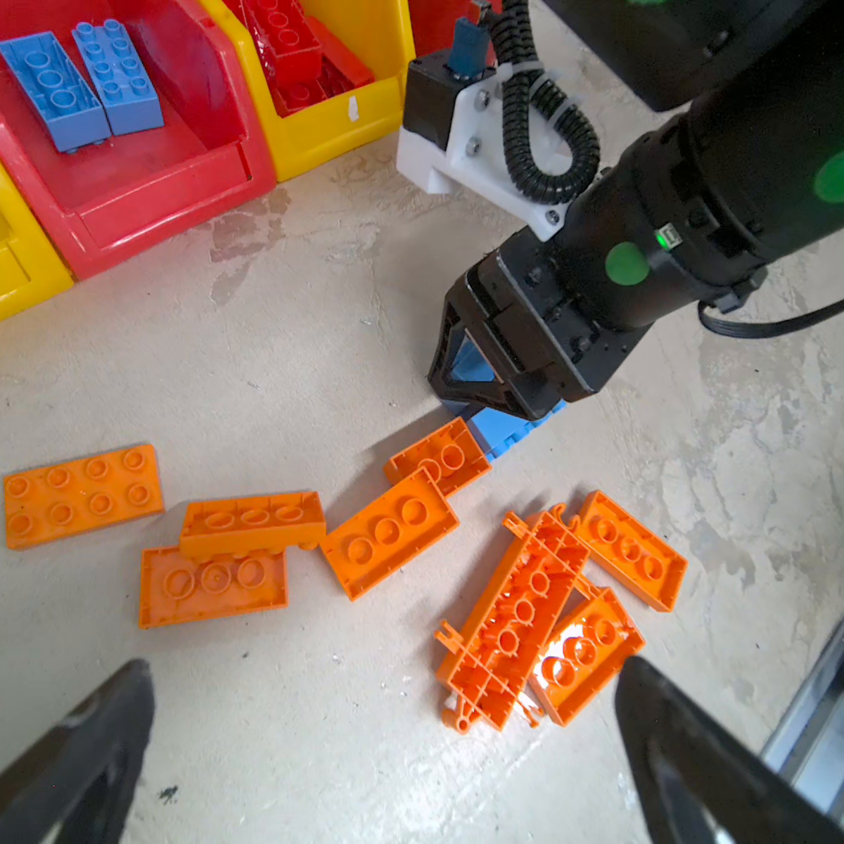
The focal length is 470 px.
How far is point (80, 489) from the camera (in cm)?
22.1
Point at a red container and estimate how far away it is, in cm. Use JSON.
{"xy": [122, 195], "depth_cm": 23.7}
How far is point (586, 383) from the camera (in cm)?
18.6
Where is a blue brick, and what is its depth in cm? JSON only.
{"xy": [112, 60], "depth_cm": 29.2}
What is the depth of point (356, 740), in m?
0.22
